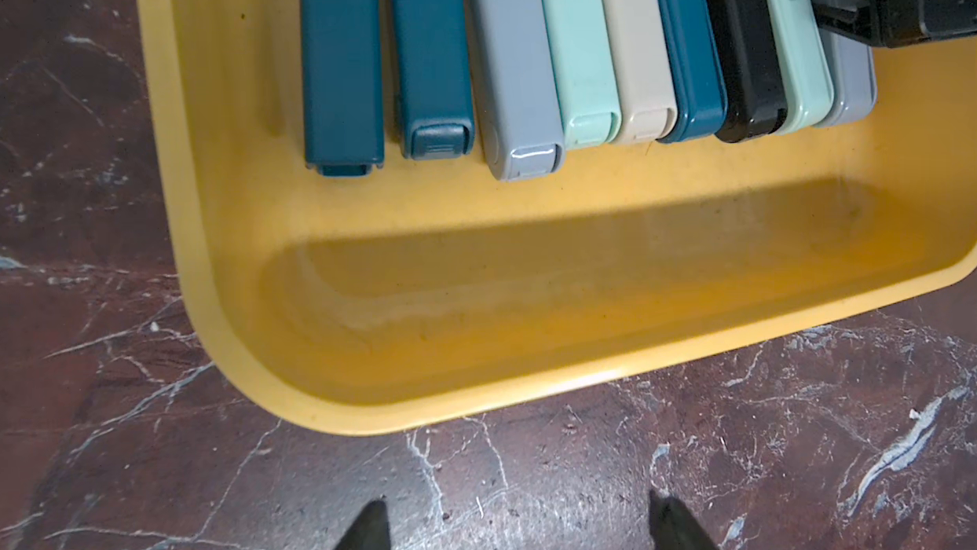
- TCP to the yellow tray located at x=421, y=294 along tool axis: 0.124 meters.
- the yellow tray located at x=421, y=294 lateral offset from jaws: 0.042 meters to the left.
